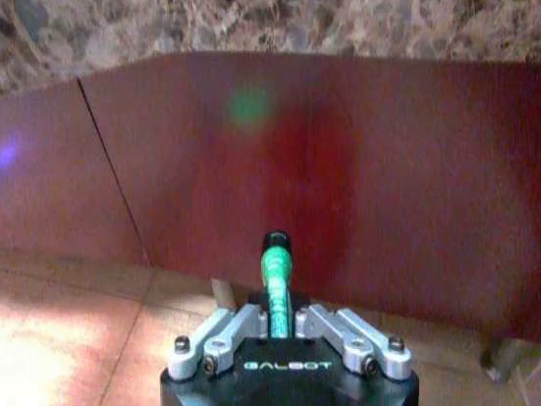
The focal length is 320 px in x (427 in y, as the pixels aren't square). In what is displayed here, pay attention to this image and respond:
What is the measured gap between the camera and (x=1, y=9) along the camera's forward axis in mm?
266

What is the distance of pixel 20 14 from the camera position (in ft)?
0.89

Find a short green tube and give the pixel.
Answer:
[275,285]

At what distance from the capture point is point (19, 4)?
0.876ft

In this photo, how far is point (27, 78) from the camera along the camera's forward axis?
0.30 meters
